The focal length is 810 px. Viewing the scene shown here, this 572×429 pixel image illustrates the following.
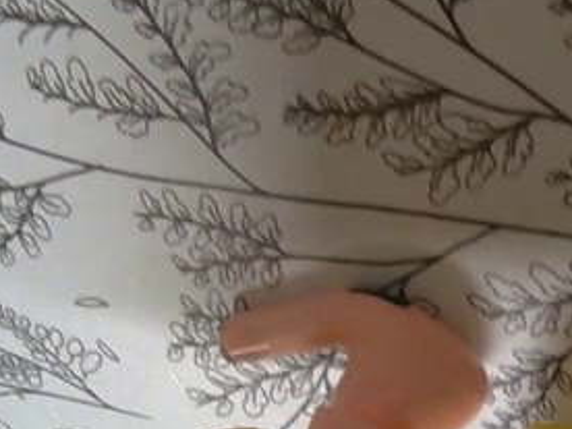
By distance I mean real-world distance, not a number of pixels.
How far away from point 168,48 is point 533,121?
40mm

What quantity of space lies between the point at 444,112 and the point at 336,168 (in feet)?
0.046

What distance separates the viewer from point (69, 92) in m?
0.096

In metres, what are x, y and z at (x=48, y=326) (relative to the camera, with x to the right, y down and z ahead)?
(-0.032, 0.015, 0.117)

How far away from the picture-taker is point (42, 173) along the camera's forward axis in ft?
0.340

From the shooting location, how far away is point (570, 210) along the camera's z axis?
8.2 cm

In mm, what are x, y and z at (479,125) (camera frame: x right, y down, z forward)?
(20, -9, 81)

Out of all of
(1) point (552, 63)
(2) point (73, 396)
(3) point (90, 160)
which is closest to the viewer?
(1) point (552, 63)

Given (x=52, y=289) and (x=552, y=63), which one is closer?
(x=552, y=63)

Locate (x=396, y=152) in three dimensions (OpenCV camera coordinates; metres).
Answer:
(0.012, -0.007, 0.086)

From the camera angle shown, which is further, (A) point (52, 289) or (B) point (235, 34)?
(A) point (52, 289)

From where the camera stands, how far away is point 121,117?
9.5 centimetres

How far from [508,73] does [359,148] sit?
0.018 metres

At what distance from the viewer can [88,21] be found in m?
0.090

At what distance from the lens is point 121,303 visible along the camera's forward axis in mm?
111

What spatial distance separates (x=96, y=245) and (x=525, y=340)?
5.5cm

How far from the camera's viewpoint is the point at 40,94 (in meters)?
0.098

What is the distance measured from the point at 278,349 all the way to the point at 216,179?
0.023 meters

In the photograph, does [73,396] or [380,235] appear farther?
[73,396]

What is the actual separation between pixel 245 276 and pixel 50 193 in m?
0.027

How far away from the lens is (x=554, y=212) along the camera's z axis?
0.273ft

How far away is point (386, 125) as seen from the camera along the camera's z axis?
0.085 m

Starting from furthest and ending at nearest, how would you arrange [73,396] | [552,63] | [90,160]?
[73,396] → [90,160] → [552,63]
